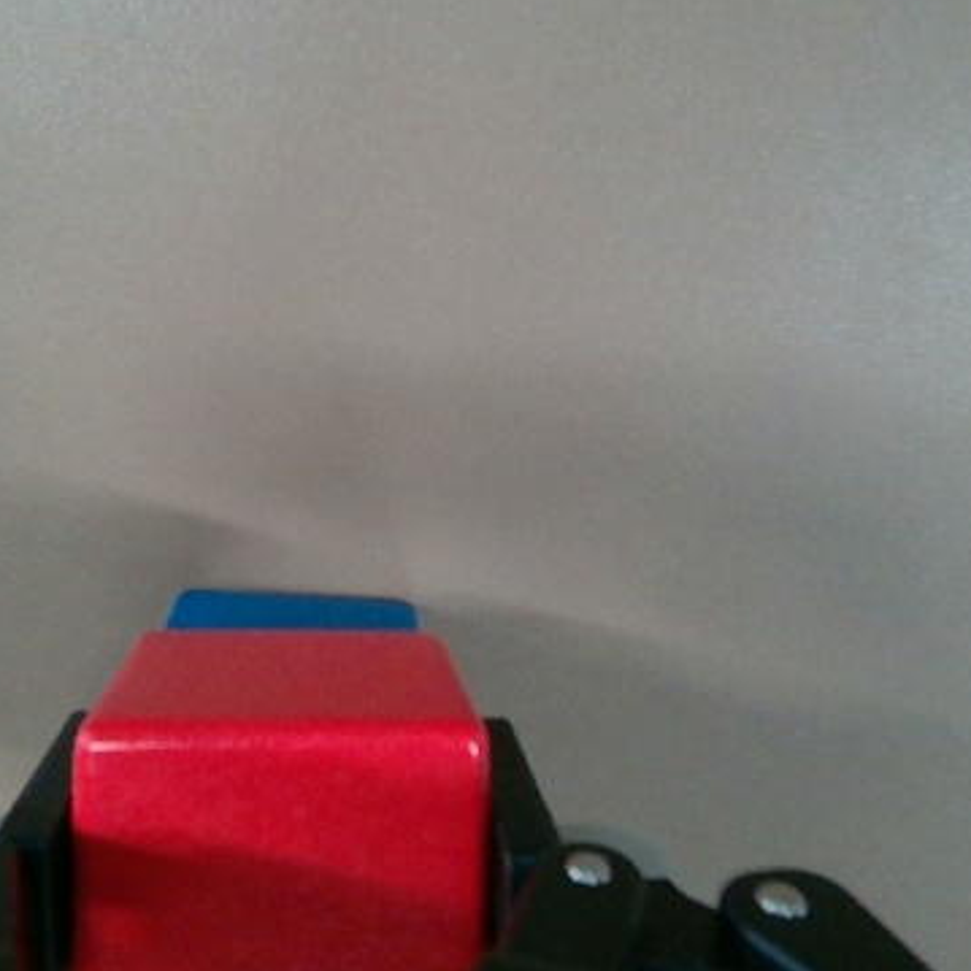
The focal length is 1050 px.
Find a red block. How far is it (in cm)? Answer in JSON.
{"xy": [282, 788], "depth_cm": 12.6}
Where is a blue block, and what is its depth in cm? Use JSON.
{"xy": [204, 607], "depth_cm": 20.8}
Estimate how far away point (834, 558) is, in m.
0.217
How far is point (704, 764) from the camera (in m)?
0.225
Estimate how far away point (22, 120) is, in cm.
19.8
